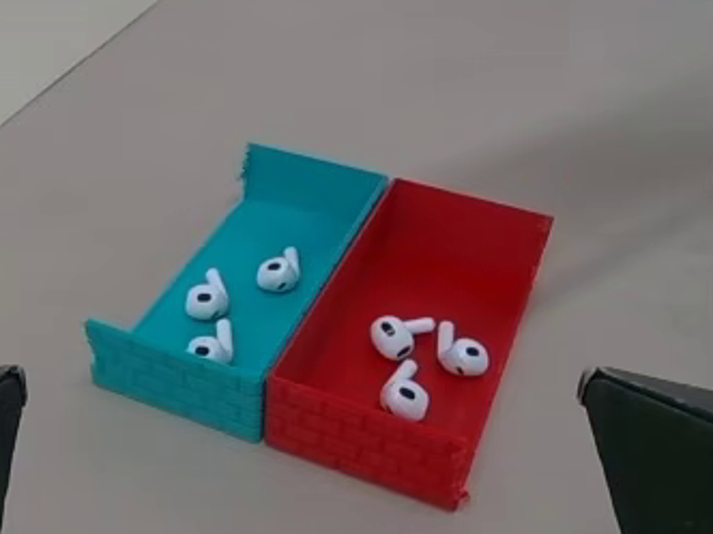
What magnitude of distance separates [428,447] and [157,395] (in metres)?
0.097

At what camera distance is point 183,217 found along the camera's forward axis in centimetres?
38.7

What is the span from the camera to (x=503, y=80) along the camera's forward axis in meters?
0.526

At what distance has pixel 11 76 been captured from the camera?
0.483 metres

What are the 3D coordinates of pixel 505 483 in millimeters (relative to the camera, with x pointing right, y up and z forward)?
(48, -71, 281)

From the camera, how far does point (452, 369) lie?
0.320 m

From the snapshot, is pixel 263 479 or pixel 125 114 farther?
pixel 125 114

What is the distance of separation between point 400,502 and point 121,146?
0.829 ft

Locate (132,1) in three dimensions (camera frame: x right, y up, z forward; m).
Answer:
(-0.153, 0.182, 0.581)

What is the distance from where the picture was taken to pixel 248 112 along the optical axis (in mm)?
472

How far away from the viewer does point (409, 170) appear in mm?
435

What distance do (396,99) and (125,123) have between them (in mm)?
152

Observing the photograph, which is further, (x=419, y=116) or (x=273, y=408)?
(x=419, y=116)

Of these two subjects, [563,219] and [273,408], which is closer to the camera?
[273,408]

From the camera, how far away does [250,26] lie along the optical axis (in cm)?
56.6

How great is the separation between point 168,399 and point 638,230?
0.234m

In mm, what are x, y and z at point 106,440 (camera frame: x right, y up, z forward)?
(-85, -59, 277)

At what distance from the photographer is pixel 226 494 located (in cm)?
26.6

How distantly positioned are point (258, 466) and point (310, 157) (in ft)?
0.534

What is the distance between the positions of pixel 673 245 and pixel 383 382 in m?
0.163

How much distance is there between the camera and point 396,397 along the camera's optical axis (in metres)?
0.297
